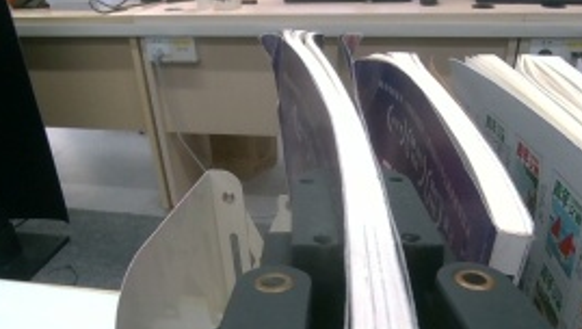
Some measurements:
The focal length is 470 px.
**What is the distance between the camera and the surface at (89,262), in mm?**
About 1590 mm.

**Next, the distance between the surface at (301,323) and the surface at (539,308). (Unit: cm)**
About 15.6 cm.

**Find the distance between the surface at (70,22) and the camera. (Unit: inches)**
About 61.8 in.

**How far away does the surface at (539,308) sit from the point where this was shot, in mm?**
About 179 mm.

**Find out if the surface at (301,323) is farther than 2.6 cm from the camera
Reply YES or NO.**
YES.

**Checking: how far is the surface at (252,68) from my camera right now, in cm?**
About 154.0 cm.

